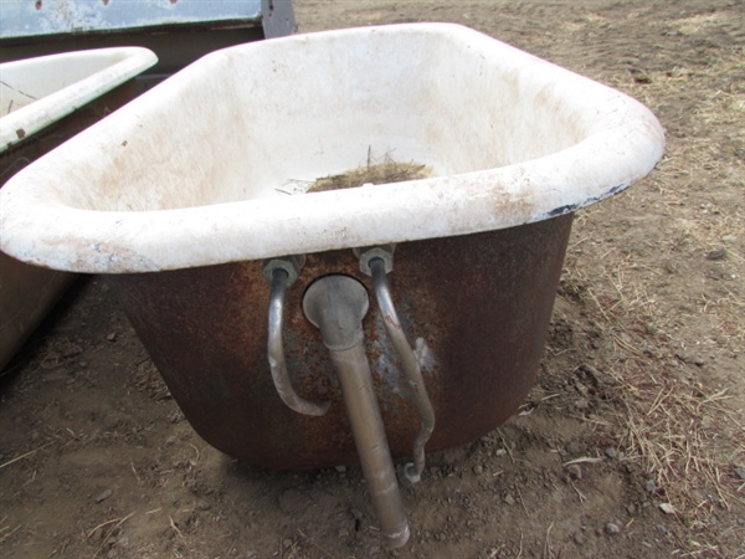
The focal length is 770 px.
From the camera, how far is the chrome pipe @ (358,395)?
around 83.1 centimeters

